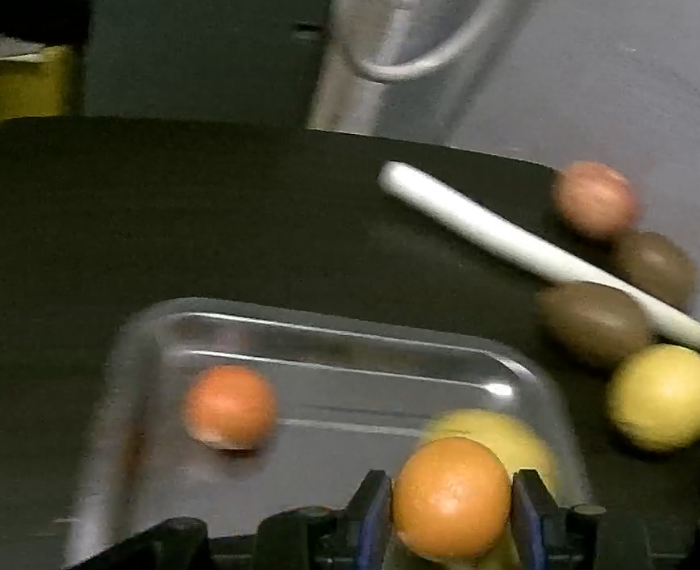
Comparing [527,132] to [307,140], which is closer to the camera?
[307,140]

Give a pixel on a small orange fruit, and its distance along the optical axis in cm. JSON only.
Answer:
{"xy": [452, 496], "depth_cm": 14.2}

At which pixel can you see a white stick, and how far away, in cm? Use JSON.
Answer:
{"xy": [543, 258], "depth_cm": 36.8}

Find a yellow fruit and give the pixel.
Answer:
(510, 440)

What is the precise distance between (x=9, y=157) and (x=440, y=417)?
12.50 inches

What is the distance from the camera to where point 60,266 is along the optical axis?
0.947 feet

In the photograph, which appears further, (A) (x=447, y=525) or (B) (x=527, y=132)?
(B) (x=527, y=132)

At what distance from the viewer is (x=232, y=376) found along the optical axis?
228 mm

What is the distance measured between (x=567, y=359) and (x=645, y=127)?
231mm

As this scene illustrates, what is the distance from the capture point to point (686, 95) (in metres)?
0.39

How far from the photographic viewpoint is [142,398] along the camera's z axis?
23.5cm

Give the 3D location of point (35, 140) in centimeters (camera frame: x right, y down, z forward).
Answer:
(-22.1, -10.2, 36.8)

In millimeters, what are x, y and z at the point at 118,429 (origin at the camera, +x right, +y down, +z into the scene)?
(-90, 52, 213)

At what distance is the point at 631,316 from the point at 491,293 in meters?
0.09

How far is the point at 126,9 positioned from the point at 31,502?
3.065ft

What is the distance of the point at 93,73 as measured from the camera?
3.198ft

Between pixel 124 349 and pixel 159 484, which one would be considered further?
pixel 124 349

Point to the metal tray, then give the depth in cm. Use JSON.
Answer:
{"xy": [329, 323], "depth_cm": 28.1}

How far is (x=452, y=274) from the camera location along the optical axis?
0.36 m

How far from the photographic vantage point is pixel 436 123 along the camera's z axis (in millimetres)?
759

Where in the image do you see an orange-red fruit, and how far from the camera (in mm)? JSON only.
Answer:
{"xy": [230, 408], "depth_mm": 220}

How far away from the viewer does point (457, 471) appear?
14.6 centimetres
